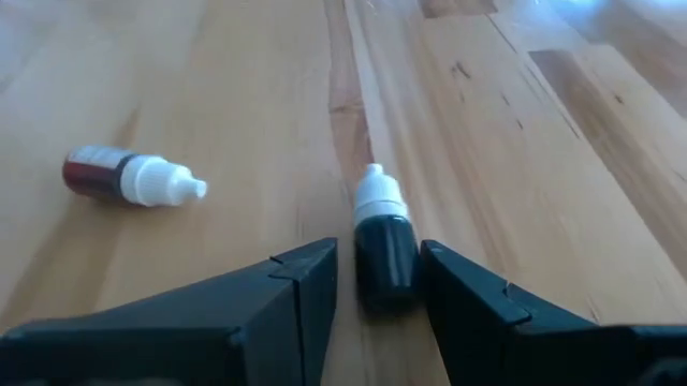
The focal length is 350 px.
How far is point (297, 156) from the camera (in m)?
0.14
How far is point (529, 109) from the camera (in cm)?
15.3
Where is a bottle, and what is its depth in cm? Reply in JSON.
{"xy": [108, 173], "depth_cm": 11.9}
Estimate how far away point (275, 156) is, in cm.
14.2
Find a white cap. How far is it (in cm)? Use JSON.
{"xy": [380, 202], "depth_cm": 11.1}
